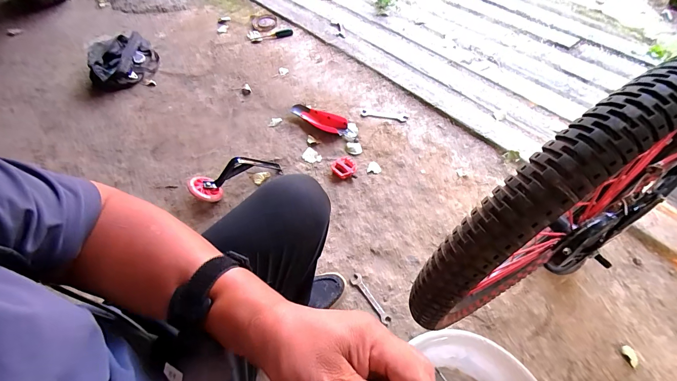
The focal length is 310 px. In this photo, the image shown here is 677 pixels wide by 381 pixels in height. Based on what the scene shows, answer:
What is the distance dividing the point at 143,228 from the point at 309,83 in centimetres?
112.9

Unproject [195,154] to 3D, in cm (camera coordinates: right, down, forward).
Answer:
(-51.4, -13.0, 109.5)

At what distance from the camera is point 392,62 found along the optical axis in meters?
1.305

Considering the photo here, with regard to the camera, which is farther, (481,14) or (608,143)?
(481,14)

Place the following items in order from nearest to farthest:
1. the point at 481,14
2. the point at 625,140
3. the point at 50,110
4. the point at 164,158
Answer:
the point at 625,140 → the point at 164,158 → the point at 50,110 → the point at 481,14

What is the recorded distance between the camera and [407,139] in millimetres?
1114

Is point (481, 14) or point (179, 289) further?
point (481, 14)

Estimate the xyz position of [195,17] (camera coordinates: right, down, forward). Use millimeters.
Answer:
(-823, -994, 1757)

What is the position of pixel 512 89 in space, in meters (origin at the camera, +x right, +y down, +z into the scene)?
(0.691, -0.402, 1.214)

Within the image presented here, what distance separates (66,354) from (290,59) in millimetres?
1381

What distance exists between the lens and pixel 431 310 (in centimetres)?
36.2

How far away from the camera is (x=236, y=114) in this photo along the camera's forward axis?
1.252 m

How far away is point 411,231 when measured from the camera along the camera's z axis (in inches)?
35.12

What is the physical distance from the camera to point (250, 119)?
1205 millimetres

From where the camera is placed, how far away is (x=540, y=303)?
802 mm

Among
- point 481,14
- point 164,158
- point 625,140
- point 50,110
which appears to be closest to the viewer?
point 625,140

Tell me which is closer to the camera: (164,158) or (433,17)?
(164,158)

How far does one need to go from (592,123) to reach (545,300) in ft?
2.397

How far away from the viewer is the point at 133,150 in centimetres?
112.9

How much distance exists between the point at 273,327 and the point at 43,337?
13.1 cm

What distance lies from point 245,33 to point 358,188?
3.537 ft

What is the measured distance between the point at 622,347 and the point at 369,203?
72.0 cm

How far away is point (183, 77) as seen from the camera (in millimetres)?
1380
